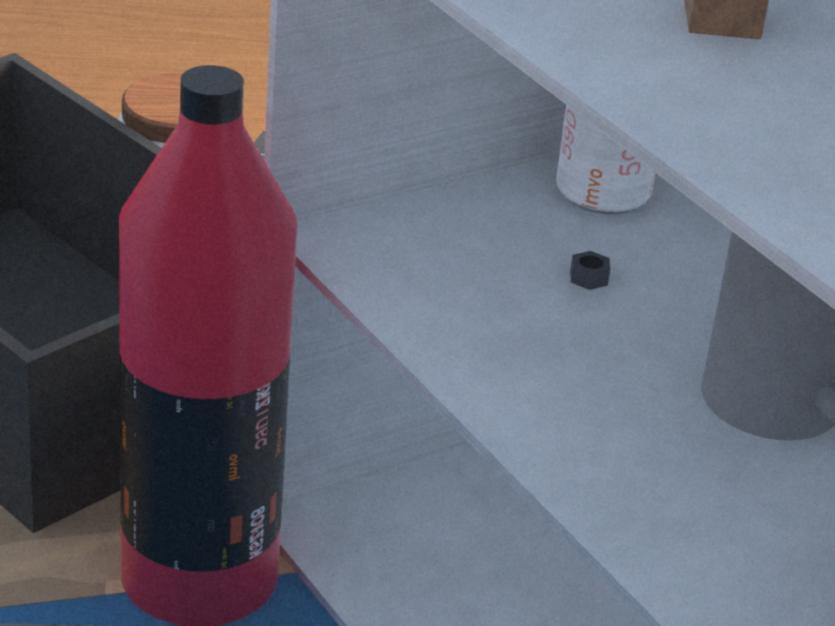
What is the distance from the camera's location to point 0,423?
3.679 feet

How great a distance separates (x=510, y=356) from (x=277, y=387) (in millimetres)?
130

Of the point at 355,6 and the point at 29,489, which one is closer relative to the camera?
the point at 355,6

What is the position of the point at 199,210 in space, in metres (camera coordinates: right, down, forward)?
(-0.104, -0.049, 0.954)

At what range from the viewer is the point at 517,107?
1.103 m

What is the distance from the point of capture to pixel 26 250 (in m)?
1.375

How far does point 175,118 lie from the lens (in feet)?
4.229

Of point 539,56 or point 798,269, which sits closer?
point 798,269

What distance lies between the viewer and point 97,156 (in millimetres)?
1317

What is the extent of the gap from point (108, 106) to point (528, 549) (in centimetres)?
228.7

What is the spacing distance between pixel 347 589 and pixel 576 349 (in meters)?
0.222

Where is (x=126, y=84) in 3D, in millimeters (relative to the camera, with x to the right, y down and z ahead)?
(-491, -385, 3381)

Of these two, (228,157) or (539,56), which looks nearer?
(539,56)

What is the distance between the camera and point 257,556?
107.9 centimetres

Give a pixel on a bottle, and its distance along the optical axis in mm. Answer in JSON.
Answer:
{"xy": [204, 365], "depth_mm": 990}

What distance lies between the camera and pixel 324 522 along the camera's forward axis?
115.9 centimetres

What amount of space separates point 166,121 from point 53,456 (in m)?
0.264

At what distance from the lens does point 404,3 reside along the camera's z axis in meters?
1.021
